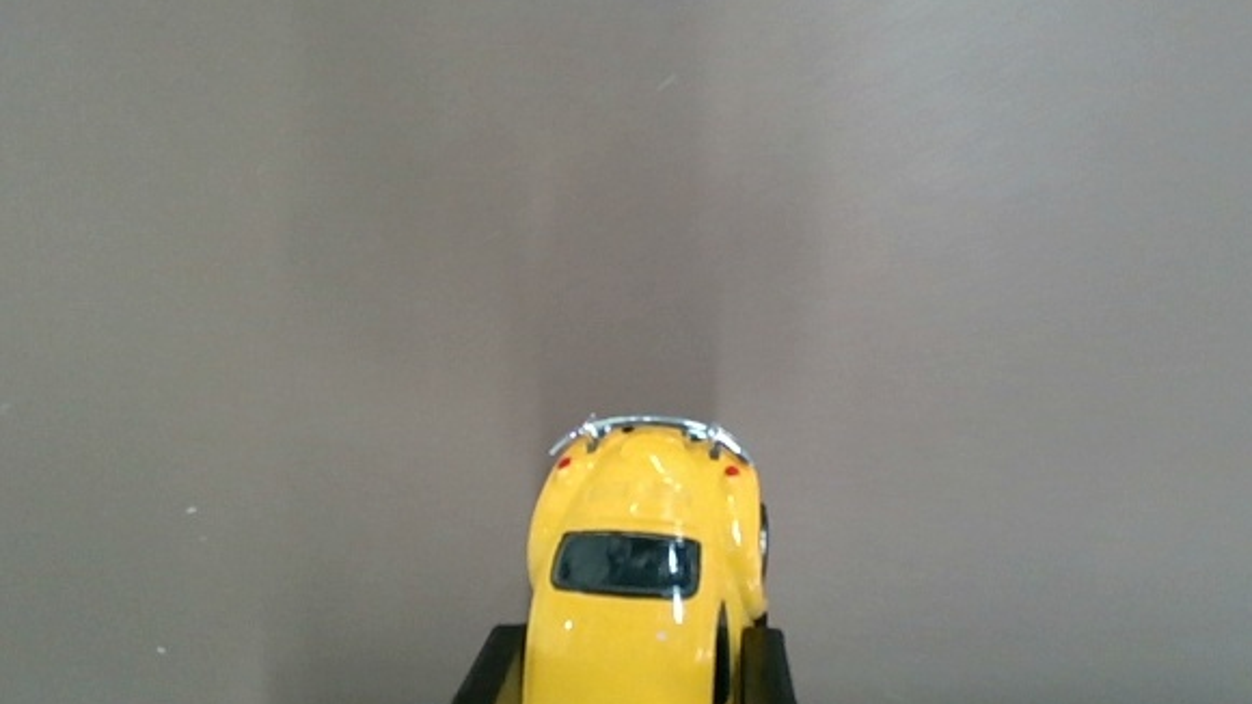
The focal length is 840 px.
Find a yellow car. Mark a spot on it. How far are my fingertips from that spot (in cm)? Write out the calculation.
Where the fingertips would meet: pixel (640, 676), depth ≈ 16.4 cm
Yellow car: pixel (650, 521), depth ≈ 14.8 cm
Forward = object depth - fingertip depth = 14.8 - 16.4 = -1.6 cm
Right of the fingertips ≈ 0.3 cm
Down from the fingertips ≈ -3.3 cm
Distance = √(forward² + right² + down²) = √((-1.6)² + 0.3² + (-3.3)²) = 3.7 cm
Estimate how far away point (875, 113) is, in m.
0.22
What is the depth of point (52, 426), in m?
0.23
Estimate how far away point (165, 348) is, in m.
0.23
